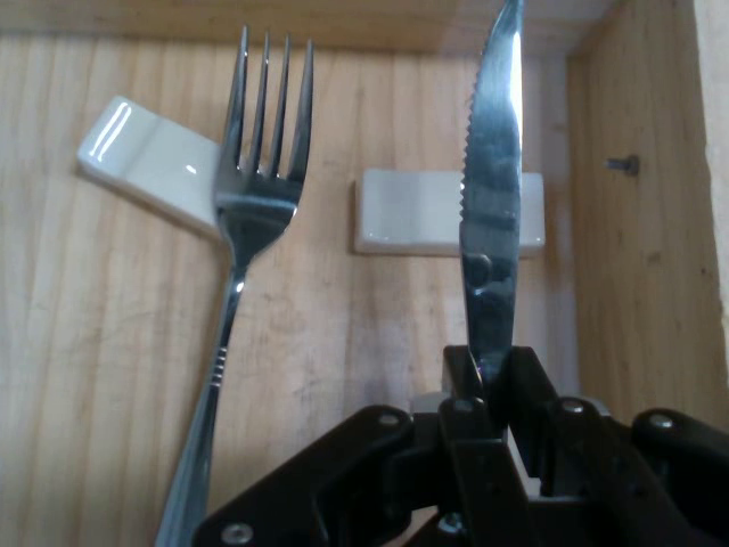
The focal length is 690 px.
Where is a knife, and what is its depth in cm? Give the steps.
Pixel: (492, 217)
Endpoints: (461, 204), (519, 206)
Size in pixels = sqrt((519 - 461)^2 + (206 - 204)^2) = 58 px
True size: about 1.4 cm
Depth = focal length * true size / size in pixels = 690 * 1.4 / 58 = 16.7 cm
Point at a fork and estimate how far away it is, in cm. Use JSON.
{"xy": [253, 228], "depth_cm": 26.2}
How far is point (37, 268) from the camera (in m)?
0.276
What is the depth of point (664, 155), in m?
0.232
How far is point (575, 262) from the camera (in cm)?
28.6
